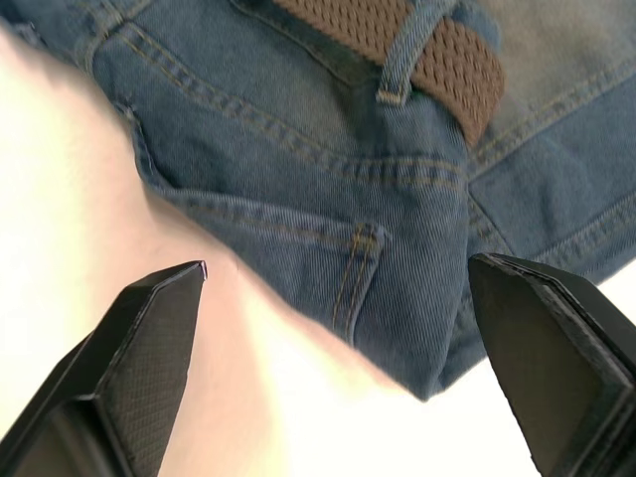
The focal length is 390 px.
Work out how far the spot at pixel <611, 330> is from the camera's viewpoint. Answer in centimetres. 6.0 cm
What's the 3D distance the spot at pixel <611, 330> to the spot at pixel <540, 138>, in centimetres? 12.5 cm
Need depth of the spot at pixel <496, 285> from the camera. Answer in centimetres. 8.7 cm
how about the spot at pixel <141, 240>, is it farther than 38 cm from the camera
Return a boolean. false
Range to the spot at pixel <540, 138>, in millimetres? 162 mm
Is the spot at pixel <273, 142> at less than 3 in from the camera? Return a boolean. false
